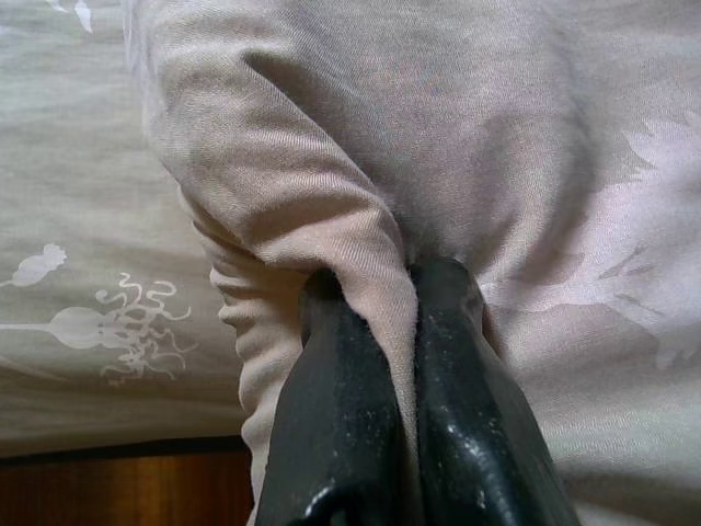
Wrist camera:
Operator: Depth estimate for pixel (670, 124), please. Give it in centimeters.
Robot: 11.7 cm
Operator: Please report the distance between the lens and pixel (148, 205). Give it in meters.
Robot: 0.227 m
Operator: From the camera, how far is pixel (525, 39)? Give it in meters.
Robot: 0.110 m
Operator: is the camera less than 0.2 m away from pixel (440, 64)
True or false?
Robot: True
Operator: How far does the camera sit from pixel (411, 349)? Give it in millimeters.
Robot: 64 mm
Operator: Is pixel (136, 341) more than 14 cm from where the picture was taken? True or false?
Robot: True
